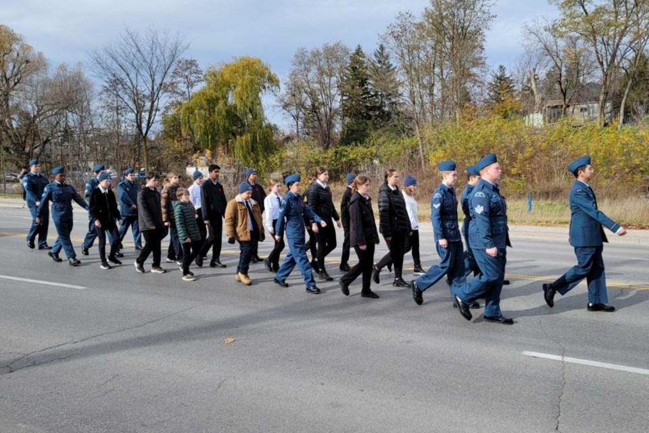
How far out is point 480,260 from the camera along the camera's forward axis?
5.80 meters

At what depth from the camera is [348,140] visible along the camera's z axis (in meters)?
46.8

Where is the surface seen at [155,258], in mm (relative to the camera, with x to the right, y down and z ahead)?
(-2973, 733, 9234)

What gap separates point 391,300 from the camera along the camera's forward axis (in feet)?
23.3

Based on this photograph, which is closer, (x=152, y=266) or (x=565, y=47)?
(x=152, y=266)

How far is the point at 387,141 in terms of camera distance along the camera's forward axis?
111ft

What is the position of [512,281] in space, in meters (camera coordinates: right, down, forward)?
(2.91, 1.00, 8.09)

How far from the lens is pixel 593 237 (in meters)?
6.20

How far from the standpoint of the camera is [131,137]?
40.2m

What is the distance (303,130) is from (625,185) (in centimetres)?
3247

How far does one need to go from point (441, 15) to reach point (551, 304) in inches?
1112

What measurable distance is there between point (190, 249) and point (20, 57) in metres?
42.6

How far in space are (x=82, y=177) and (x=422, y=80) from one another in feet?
83.7

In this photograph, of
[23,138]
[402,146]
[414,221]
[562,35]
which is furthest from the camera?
[23,138]

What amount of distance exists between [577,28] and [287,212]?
34186 millimetres

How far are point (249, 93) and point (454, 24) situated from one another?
14743 mm

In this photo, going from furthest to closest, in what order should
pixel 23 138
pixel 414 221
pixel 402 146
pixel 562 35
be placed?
pixel 23 138
pixel 562 35
pixel 402 146
pixel 414 221

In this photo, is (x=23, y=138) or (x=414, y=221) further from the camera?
(x=23, y=138)

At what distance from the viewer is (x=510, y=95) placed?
49750mm

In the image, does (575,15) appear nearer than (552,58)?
Yes

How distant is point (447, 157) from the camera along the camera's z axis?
25250 mm

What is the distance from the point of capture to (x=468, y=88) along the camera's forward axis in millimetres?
35500

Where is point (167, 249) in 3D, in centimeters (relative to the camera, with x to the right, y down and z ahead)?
(-356, 74, 1188)
